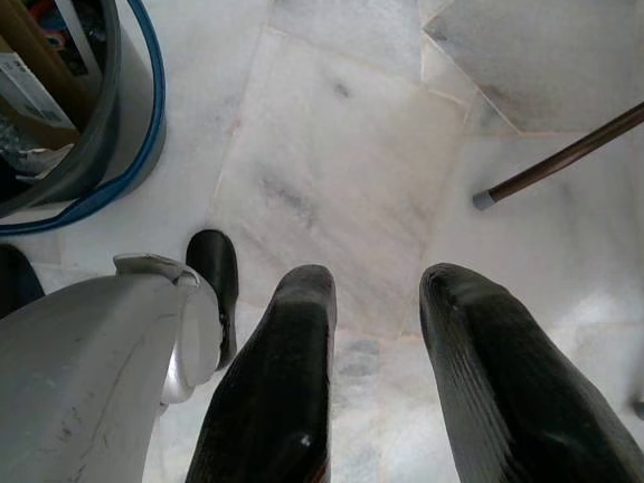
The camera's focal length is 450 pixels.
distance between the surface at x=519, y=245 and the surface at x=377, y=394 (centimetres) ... 32.2
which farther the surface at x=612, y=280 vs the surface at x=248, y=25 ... surface at x=612, y=280
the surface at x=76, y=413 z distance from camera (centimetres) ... 13.3
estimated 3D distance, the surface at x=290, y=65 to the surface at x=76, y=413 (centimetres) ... 60.1
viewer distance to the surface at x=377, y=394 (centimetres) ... 70.6
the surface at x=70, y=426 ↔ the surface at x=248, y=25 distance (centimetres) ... 62.5
